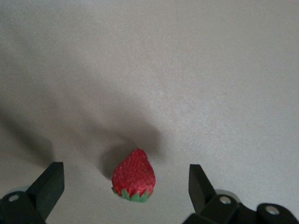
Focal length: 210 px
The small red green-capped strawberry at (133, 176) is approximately 1.2 in in width.
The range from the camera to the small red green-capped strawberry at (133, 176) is 5.6 in.
